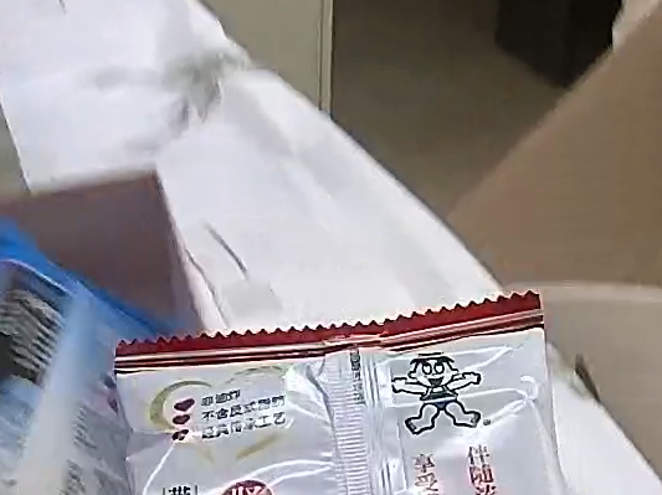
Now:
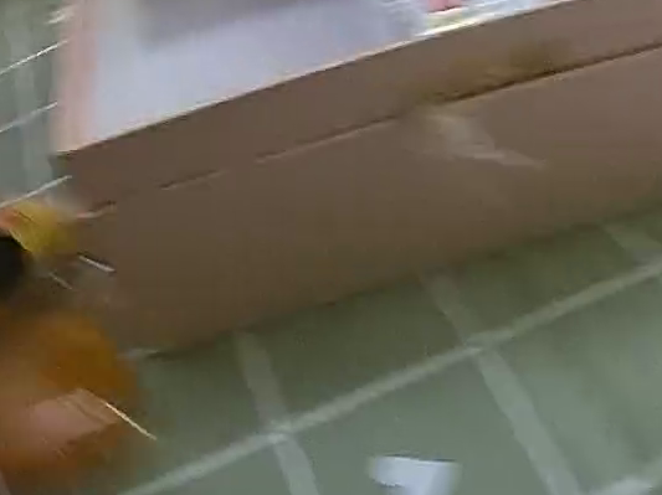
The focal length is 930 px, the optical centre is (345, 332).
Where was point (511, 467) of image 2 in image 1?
out of view
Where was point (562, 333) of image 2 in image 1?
out of view
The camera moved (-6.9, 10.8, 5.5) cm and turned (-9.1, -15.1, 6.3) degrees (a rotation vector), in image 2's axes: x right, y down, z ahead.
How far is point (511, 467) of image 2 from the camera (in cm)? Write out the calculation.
Match in image 1: out of view, so can't triangulate
Depth ≈ 19.5 cm
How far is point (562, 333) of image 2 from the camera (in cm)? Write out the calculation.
Match in image 1: out of view, so can't triangulate
Depth ≈ 21.3 cm
